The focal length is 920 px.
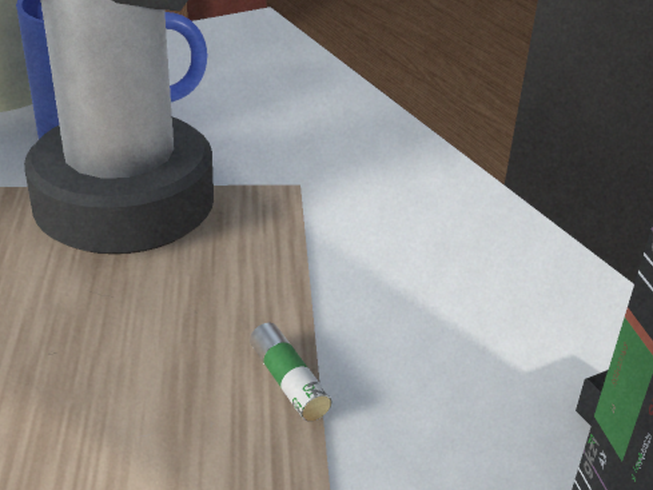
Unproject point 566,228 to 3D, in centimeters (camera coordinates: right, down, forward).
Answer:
(24.7, -1.6, 95.7)

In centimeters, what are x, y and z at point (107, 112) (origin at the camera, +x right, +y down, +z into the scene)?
(-10.4, -6.3, 43.8)

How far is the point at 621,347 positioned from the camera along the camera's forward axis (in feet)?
0.940

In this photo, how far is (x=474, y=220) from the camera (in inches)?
19.95

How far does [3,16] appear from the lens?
0.555m

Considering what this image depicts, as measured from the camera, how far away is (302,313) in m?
0.435

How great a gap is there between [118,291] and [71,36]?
0.120 metres

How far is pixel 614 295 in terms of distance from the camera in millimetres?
458

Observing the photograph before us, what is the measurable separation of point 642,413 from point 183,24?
0.366 m

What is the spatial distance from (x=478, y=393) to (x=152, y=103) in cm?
20.6

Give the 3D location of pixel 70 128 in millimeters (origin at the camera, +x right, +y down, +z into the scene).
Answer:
(-125, -57, 450)

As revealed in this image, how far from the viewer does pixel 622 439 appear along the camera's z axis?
0.291 meters

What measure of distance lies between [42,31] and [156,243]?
13.9 cm

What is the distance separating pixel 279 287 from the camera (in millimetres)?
450

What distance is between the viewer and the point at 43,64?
0.515m

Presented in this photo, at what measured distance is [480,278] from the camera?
0.465 metres
